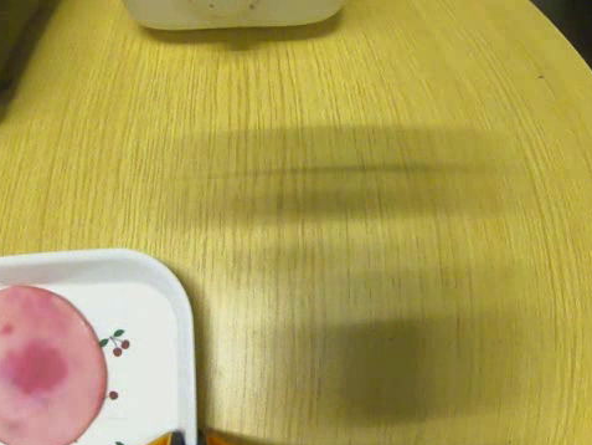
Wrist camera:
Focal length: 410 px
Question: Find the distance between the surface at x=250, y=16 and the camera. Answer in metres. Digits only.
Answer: 0.197

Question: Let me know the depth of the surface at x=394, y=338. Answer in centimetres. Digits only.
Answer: 15.1

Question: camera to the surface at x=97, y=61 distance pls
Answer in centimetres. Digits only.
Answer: 21.9

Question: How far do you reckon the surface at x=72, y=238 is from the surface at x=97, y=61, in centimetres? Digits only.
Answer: 13.9

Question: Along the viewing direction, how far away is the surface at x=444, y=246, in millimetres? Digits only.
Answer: 167

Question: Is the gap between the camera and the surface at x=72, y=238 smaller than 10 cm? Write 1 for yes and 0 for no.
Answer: 0

